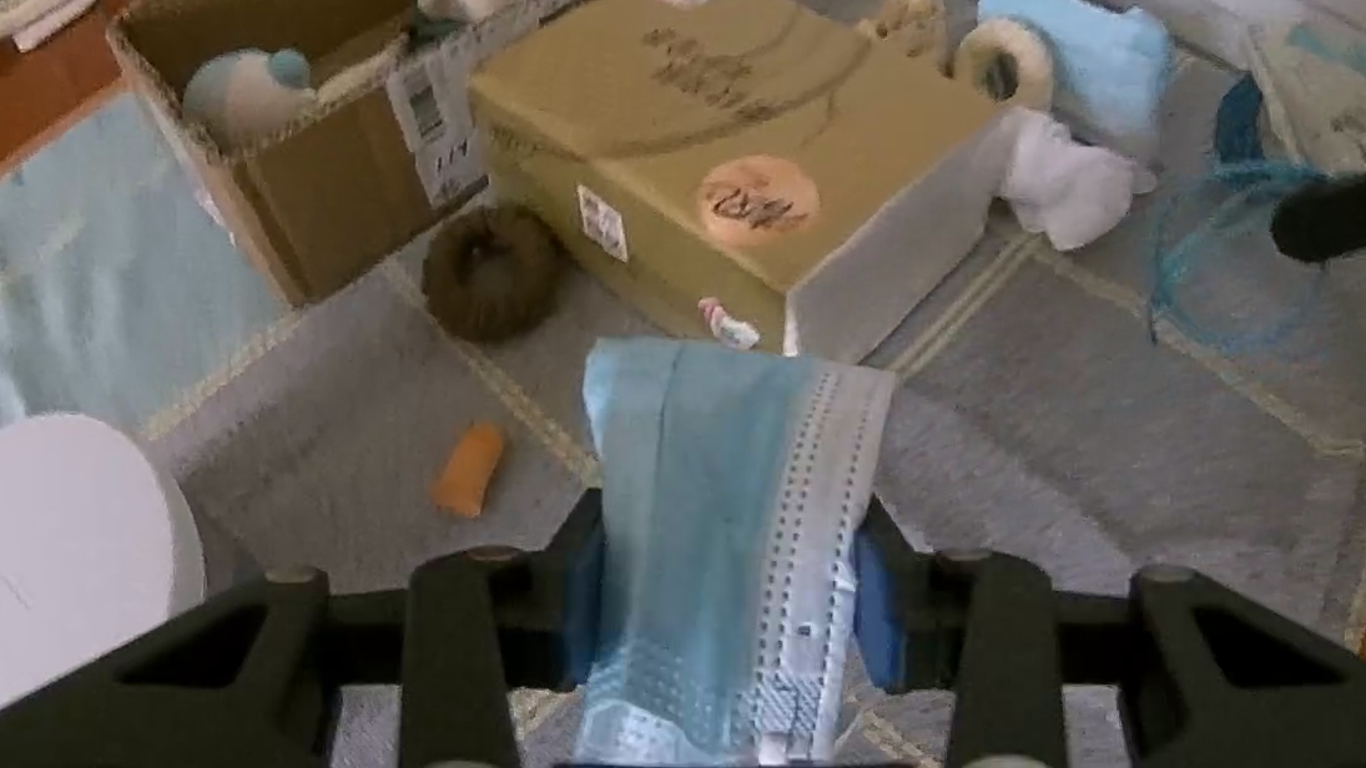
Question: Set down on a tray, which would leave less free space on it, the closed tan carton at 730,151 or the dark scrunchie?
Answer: the closed tan carton

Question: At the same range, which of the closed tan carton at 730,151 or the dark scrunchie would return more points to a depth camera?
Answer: the closed tan carton

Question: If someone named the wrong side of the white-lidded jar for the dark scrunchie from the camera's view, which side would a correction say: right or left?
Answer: right

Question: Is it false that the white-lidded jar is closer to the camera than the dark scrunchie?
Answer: no

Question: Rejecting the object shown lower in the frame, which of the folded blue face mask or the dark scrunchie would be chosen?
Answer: the dark scrunchie

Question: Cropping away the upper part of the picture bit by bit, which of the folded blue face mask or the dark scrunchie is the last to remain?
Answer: the folded blue face mask

